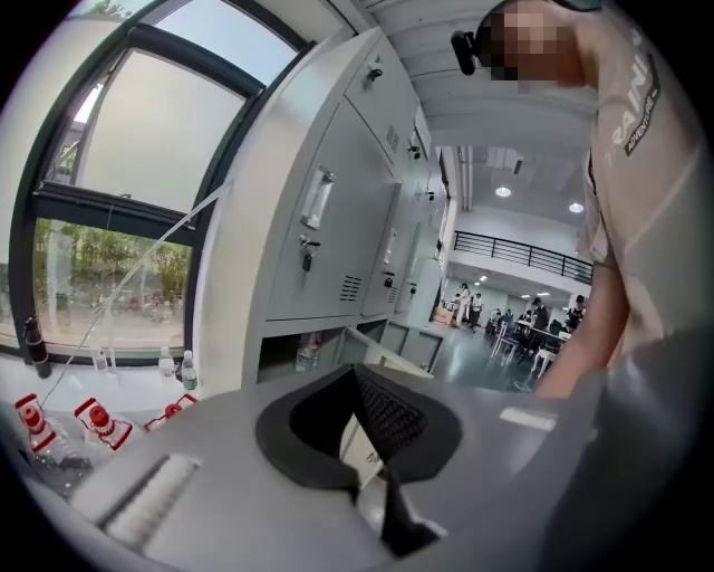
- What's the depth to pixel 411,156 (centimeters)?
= 50.8
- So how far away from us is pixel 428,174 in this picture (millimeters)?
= 710
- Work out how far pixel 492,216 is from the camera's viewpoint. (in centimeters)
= 553.2
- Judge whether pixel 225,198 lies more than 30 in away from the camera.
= no
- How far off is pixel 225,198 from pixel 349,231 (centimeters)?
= 45.7
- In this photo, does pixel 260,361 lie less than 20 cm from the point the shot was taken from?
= no
